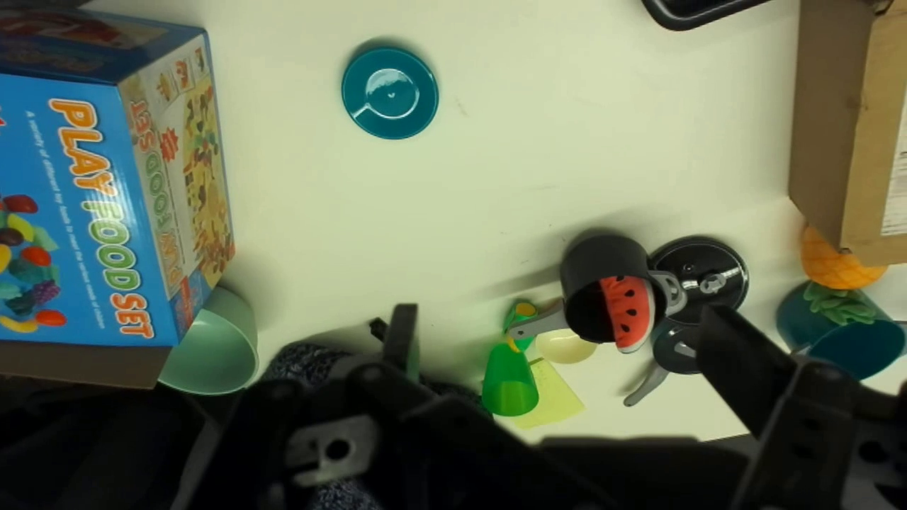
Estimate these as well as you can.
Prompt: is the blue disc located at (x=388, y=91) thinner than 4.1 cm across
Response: no

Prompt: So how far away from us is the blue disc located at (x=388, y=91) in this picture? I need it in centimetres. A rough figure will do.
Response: Looks like 52 cm.

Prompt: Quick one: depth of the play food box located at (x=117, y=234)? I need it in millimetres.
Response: 470 mm, roughly.

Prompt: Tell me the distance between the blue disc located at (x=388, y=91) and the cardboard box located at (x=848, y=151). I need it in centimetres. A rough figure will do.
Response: 42 cm

